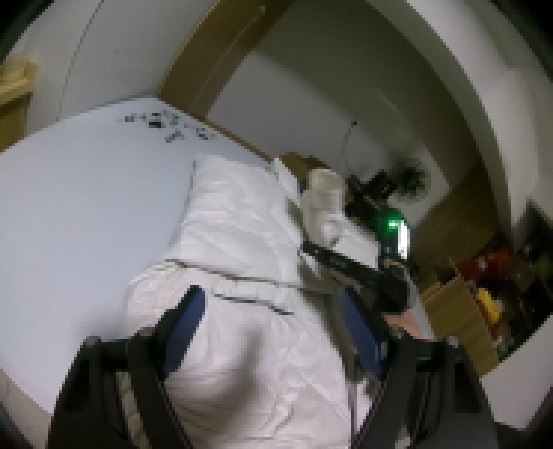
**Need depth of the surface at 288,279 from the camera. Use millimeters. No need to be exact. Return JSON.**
{"result_mm": 312}

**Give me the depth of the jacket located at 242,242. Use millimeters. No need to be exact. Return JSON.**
{"result_mm": 306}

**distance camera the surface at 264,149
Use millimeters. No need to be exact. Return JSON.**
{"result_mm": 1809}

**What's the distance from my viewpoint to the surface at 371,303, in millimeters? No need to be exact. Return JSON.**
{"result_mm": 265}

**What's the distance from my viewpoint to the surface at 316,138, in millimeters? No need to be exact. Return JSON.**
{"result_mm": 1723}

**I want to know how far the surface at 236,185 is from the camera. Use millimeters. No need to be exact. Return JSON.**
{"result_mm": 405}

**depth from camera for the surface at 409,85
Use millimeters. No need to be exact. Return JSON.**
{"result_mm": 1287}

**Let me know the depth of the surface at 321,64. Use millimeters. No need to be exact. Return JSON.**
{"result_mm": 1314}

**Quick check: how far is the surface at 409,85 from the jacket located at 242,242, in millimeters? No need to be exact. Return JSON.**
{"result_mm": 2102}

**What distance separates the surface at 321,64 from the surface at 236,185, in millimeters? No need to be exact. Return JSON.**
{"result_mm": 1635}

